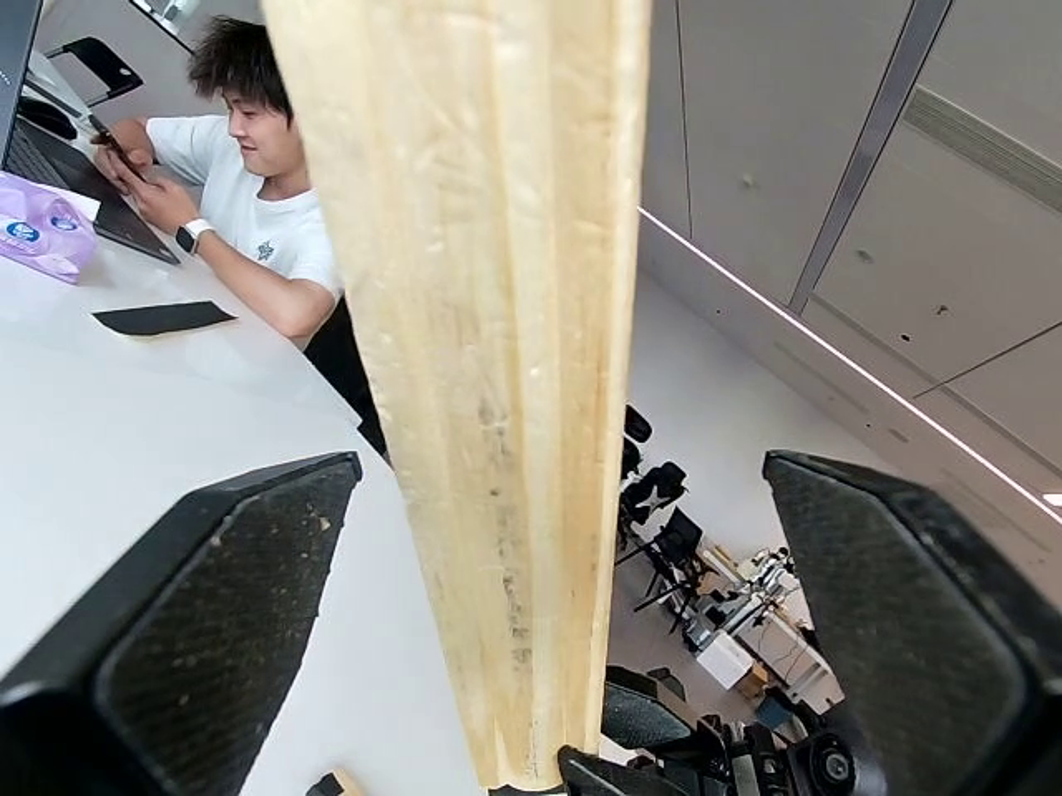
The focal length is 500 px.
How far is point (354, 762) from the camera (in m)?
0.34
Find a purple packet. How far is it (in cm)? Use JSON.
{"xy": [45, 236], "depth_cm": 50.1}
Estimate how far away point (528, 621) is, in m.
0.11
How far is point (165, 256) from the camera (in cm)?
77.1
